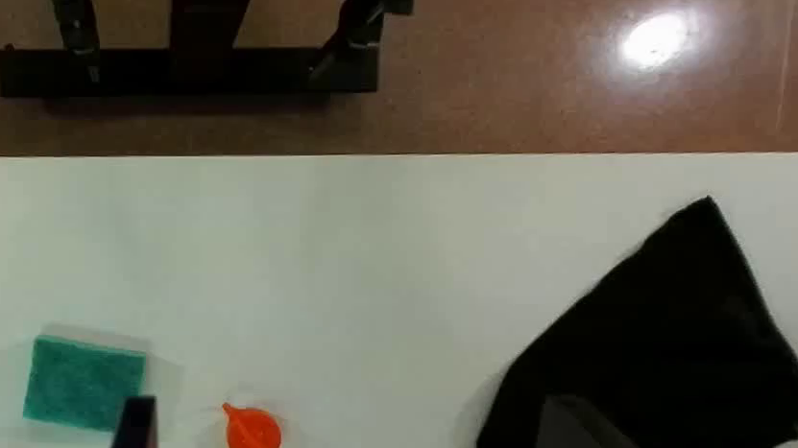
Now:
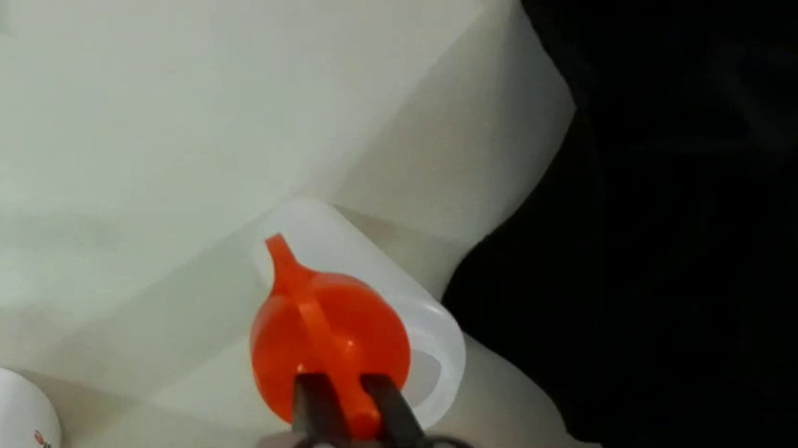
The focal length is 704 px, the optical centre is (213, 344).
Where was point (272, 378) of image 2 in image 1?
moved
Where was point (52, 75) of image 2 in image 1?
out of view
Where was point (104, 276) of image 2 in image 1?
out of view
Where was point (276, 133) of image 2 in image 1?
out of view
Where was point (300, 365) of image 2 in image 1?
moved
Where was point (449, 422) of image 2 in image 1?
out of view
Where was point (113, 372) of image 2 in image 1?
out of view
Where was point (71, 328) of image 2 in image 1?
out of view
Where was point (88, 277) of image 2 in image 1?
out of view
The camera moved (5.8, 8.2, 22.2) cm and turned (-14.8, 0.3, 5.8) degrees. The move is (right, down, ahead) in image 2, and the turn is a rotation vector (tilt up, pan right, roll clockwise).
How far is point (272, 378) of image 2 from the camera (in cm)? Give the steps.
In image 1: it moved, so can't triangulate
Estimated depth ≈ 19.0 cm
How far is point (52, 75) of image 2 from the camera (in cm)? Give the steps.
In image 1: out of view, so can't triangulate
Estimated depth ≈ 33.5 cm
